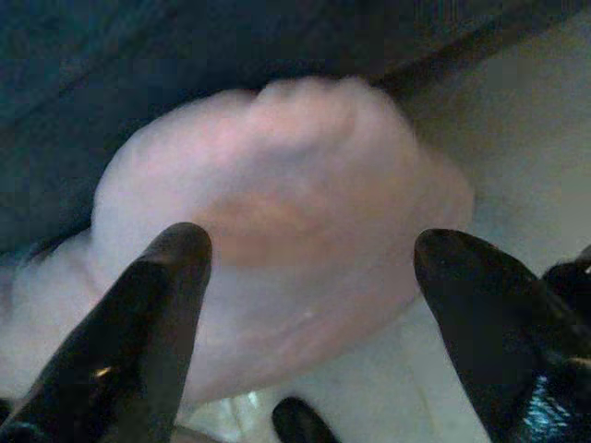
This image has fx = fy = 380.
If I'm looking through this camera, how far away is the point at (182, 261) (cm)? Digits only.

8.0

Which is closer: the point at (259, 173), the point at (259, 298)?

point at (259, 173)

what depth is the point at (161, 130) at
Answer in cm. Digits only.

12.0

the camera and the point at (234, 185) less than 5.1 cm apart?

nope

